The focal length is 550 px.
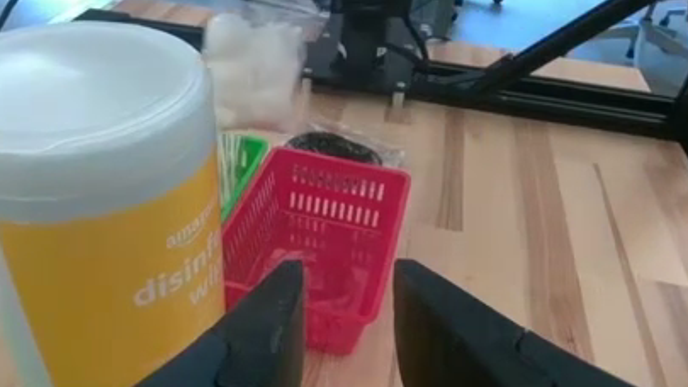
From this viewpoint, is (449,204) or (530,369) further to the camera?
(449,204)

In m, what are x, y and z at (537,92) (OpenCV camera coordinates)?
(0.226, -0.119, 0.661)

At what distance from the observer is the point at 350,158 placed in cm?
54.7

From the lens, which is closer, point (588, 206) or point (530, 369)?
point (530, 369)

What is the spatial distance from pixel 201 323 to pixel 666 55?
3.381 meters

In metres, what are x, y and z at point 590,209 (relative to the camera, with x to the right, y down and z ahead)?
(0.225, 0.015, 0.520)

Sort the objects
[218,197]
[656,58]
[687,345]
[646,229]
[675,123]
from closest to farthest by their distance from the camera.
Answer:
[218,197]
[687,345]
[646,229]
[675,123]
[656,58]

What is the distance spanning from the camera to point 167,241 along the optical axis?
20.5cm

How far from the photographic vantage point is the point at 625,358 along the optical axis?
1.276 feet

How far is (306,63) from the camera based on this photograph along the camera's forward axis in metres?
0.660

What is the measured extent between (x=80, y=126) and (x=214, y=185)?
2.60 inches

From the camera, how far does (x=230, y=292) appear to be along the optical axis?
13.19 inches

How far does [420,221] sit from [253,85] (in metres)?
0.204

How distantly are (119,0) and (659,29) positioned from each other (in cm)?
305.6

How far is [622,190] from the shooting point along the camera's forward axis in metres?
0.546

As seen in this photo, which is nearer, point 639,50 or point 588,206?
point 588,206

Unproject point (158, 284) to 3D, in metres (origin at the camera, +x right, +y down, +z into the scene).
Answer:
(-0.074, 0.036, 0.214)

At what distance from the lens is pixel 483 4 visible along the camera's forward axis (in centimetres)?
335.0

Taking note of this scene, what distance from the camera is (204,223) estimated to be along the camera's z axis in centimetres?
22.3

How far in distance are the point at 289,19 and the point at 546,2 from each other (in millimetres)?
3501

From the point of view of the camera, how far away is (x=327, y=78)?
650 millimetres

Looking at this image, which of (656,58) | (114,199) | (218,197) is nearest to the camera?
(114,199)

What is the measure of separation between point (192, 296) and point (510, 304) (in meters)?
0.265
